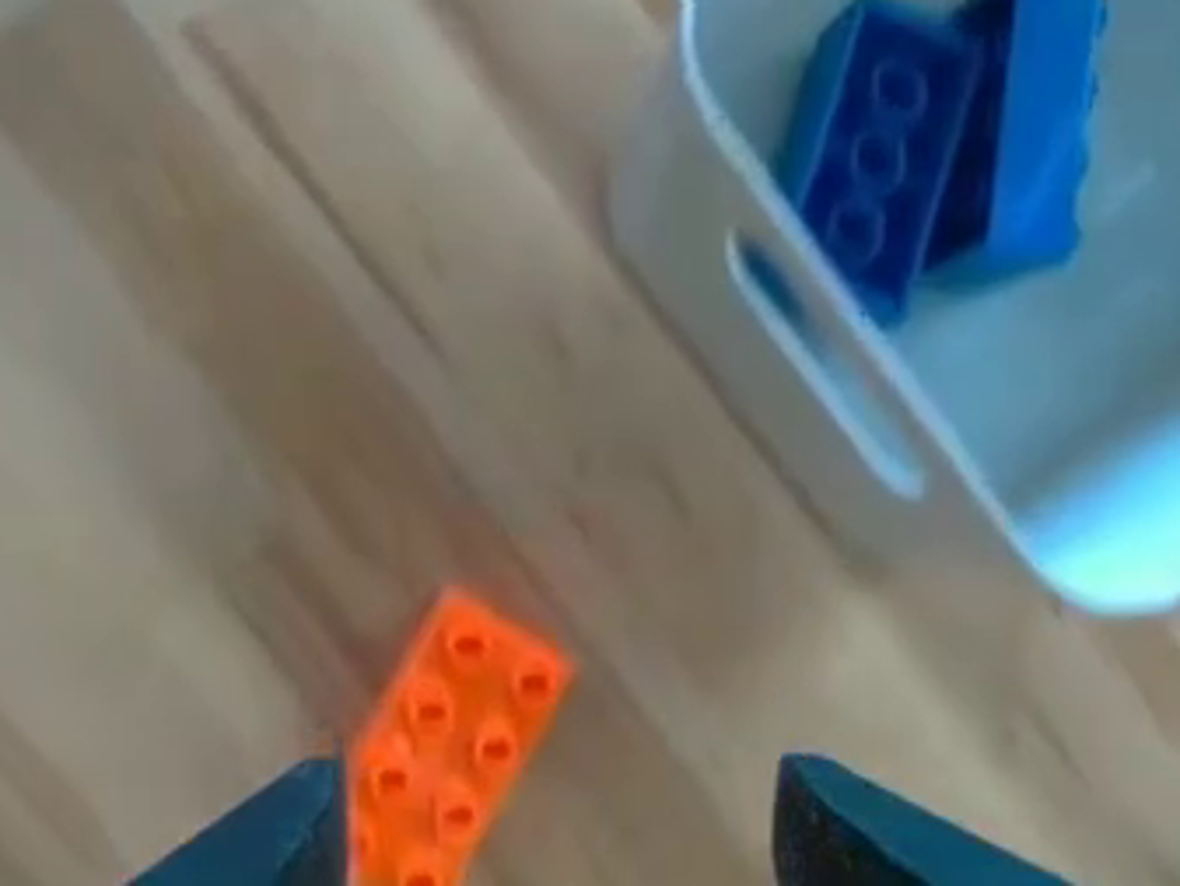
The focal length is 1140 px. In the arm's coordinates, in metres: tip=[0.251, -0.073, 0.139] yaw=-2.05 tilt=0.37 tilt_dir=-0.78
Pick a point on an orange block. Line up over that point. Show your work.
Orange block: pixel (449, 740)
Going straight down, the gripper lands at: (447, 694)
Gap right in the image ~ 0.001 m
Gap up in the image ~ -0.010 m
Image right, in the arm's axes = (cos(yaw), sin(yaw)) = (cos(-2.05), sin(-2.05)) = (-0.461, -0.887)
Image up, in the arm's axes = (-sin(yaw), cos(yaw)) = (0.887, -0.461)
Move = gap right * image right + gap up * image up = 0.001 * (-0.461, -0.887) + (-0.010) * (0.887, -0.461) = (-0.009, 0.004) m
New position = tip + move = (0.251, -0.073) + (-0.009, 0.004) = (0.242, -0.069) m
Distance to move = sqrt((-0.009)**2 + 0.004**2) = 0.010 m
Lined up already (within 0.02 m)? 0.010 < 0.02, so yes
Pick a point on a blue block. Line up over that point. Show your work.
Blue block: pixel (877, 127)
Going straight down, the gripper lands at: (447, 694)
Gap right in the image ~ 0.094 m
Gap up in the image ~ 0.124 m
Image right, in the arm's axes = (cos(yaw), sin(yaw)) = (cos(-2.05), sin(-2.05)) = (-0.461, -0.887)
Image up, in the arm's axes = (-sin(yaw), cos(yaw)) = (0.887, -0.461)
Move = gap right * image right + gap up * image up = 0.094 * (-0.461, -0.887) + 0.124 * (0.887, -0.461) = (0.067, -0.141) m
New position = tip + move = (0.251, -0.073) + (0.067, -0.141) = (0.318, -0.214) m
Distance to move = sqrt(0.067**2 + (-0.141)**2) = 0.156 m
Lined up already (within 0.02 m)? 0.156 >= 0.02, so no
